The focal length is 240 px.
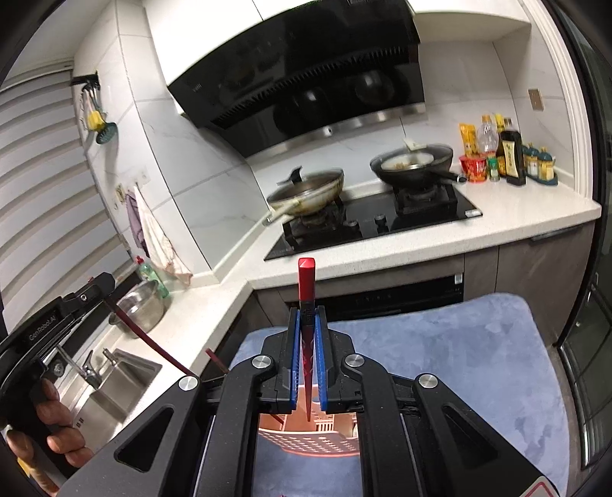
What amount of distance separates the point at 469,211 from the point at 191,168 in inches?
38.69

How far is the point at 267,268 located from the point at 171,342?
404 millimetres

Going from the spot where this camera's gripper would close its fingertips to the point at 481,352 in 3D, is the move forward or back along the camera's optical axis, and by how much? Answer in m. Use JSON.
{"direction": "forward", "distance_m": 0.185}

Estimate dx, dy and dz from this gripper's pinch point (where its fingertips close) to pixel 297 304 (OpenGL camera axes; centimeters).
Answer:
(-3.7, -12.9, -67.9)

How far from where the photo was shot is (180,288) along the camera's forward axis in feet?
3.003

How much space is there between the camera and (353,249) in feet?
2.287

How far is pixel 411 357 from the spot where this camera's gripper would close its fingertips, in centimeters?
35.1

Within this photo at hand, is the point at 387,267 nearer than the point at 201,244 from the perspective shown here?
Yes

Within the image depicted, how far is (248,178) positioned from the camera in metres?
1.148

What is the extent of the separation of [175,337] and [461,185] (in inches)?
46.90

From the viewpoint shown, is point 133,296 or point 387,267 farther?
point 133,296

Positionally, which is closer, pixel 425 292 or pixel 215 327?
pixel 215 327

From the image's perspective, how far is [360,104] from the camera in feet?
2.676

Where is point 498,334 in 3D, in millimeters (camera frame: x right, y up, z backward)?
(360, -147, -322)

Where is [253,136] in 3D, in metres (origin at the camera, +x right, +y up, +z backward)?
(-0.249, 0.554, -0.968)

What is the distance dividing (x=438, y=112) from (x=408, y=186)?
49.4 centimetres

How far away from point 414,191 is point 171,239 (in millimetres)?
922

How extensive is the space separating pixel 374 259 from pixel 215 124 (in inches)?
33.21

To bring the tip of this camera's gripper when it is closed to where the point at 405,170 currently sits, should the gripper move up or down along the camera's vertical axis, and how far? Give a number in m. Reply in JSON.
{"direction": "up", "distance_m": 0.309}

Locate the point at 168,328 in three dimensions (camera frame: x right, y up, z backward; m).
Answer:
(-0.470, -0.243, -0.675)

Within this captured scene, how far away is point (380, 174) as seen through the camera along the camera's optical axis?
769mm

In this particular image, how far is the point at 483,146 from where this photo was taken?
0.778m

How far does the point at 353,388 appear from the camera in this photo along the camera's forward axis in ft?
0.219

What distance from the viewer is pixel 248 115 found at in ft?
2.822

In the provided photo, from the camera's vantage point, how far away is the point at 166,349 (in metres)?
0.572
